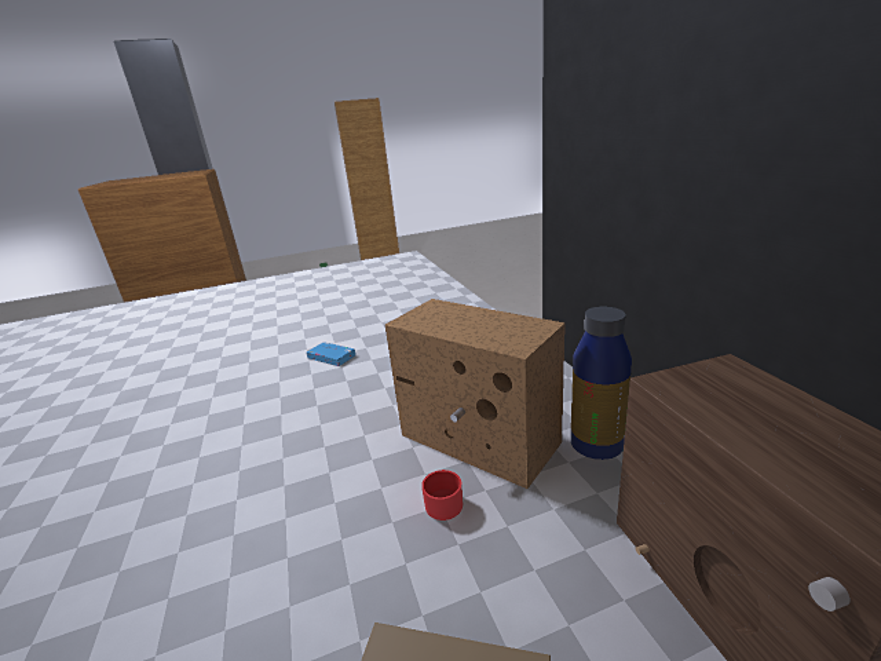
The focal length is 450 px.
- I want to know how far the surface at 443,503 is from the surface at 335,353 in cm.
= 31.3
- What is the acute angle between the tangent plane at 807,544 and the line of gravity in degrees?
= 0
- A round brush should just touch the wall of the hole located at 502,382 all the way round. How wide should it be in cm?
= 1.7
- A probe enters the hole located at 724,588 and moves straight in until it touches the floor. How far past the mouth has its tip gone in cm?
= 0.5
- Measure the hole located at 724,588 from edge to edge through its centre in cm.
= 4.1
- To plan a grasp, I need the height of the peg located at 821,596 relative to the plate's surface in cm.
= 0.7
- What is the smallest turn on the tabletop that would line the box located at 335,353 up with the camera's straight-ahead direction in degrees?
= 56
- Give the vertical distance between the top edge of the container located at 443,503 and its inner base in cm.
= 1.8
